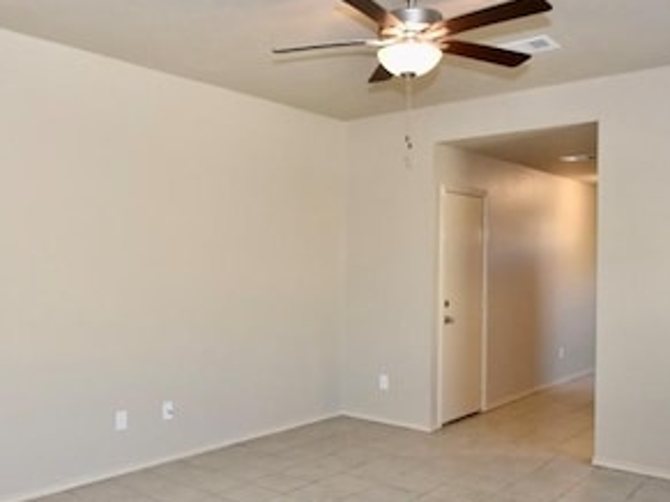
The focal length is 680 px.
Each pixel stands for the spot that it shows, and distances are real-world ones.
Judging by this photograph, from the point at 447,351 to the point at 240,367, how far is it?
73.4 inches

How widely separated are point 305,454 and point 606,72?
11.2 feet

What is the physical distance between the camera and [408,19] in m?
2.96

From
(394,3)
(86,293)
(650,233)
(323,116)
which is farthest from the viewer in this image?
(323,116)

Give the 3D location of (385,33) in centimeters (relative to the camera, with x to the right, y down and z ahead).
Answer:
(21, -96, 305)

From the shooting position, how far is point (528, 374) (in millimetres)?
7646

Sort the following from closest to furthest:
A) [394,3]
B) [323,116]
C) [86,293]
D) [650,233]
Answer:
1. [394,3]
2. [86,293]
3. [650,233]
4. [323,116]

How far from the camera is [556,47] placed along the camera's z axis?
14.1 feet

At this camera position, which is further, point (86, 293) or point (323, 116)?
point (323, 116)

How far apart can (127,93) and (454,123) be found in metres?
2.69

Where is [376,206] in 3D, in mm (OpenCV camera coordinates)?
(338, -405, 6213)

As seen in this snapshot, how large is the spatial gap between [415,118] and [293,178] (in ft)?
3.80

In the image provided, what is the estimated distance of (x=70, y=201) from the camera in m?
4.06

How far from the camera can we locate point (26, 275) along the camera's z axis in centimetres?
382

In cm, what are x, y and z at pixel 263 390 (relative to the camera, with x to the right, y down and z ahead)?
(-61, 114, 554)

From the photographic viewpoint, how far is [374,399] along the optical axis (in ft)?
20.3

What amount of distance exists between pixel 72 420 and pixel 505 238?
4689mm

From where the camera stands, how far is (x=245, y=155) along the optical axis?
17.6 ft

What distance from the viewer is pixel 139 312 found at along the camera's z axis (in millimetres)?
4507

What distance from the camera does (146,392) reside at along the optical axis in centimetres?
456

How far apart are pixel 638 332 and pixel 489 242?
2.01 metres

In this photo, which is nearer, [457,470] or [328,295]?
[457,470]

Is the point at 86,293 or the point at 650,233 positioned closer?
the point at 86,293
